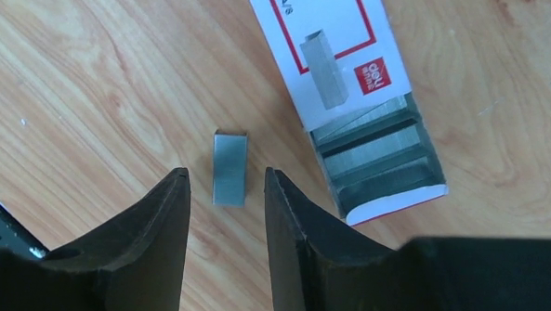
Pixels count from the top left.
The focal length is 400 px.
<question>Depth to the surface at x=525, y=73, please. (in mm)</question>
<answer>about 150 mm</answer>
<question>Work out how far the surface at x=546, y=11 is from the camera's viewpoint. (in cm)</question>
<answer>about 14.3 cm</answer>
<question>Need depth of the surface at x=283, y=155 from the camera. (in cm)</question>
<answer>about 15.8 cm</answer>
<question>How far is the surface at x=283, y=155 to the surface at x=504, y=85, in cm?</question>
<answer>about 8.2 cm</answer>
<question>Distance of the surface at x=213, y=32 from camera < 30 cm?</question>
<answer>yes</answer>
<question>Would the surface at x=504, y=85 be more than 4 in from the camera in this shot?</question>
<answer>yes</answer>
